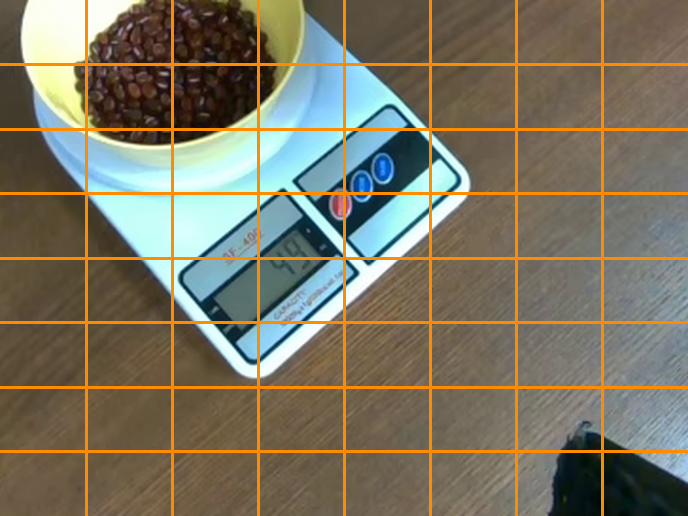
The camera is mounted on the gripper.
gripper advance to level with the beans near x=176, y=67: 23 cm
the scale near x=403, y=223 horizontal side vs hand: Right
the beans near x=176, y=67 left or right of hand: Left
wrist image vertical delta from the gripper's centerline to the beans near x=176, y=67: Up by 2 cm
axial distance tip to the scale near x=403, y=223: 21 cm
